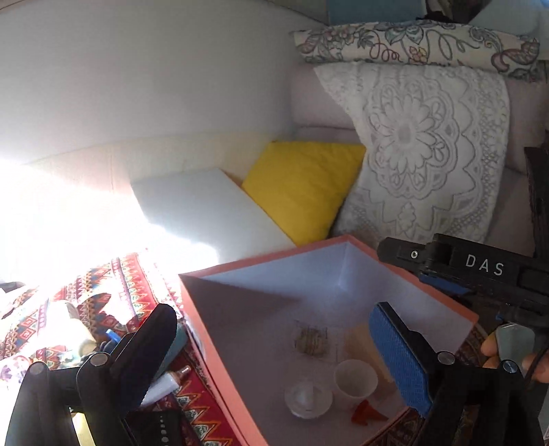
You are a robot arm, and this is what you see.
Input: How much distance separates the camera from the box at x=220, y=343 in inches? Leave out the unit.
Output: 13.0
Input: I want to know how far the spot at pixel x=258, y=402 is from the camera. (Unit: inches) Leave out the unit.
Output: 9.2
Input: the depth at the spot at pixel x=394, y=324 in inches? Leave out the unit.
Output: 3.1
Input: Which one's further back, the spot at pixel x=299, y=345 or the spot at pixel x=267, y=384?
Output: spot at pixel x=299, y=345
Input: Which is the more faraway one, the spot at pixel x=273, y=398 or the spot at pixel x=279, y=361?
Output: spot at pixel x=279, y=361
Input: Q: distance between the box at x=220, y=343 and the spot at pixel x=258, y=402 in inches? Leave out the unit.
Output: 5.1
